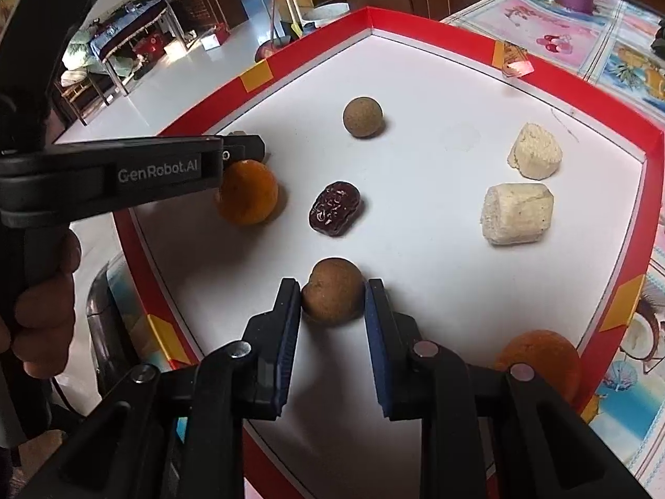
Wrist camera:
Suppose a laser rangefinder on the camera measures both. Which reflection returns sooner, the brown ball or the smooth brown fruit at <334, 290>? The smooth brown fruit.
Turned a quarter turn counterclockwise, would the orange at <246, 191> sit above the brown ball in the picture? No.
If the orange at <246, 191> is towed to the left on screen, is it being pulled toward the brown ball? No.
